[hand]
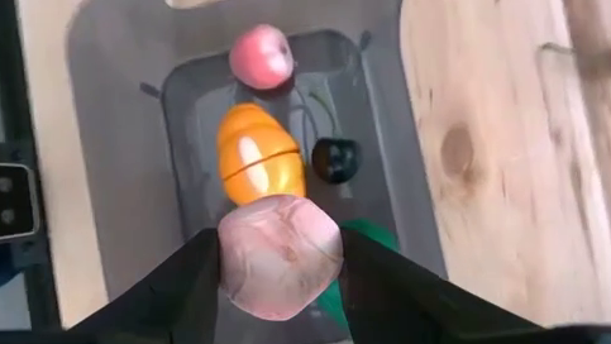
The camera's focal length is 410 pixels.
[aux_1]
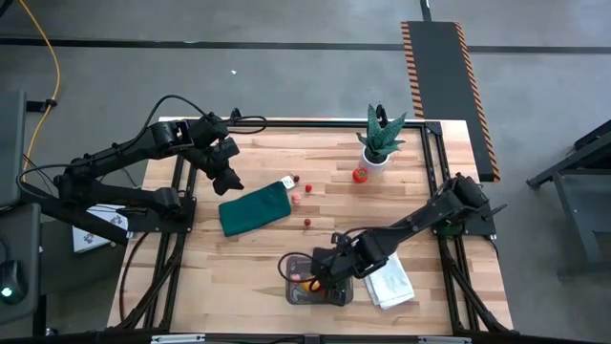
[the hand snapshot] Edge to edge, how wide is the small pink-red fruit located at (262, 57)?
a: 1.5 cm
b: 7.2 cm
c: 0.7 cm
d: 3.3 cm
d
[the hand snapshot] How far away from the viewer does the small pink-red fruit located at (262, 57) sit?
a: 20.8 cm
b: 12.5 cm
a
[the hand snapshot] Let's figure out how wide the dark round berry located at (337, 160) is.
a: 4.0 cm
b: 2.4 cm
b
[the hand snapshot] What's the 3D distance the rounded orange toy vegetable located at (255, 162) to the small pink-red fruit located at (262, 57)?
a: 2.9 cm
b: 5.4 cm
b
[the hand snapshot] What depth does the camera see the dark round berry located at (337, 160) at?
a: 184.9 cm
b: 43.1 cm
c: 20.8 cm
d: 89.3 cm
c
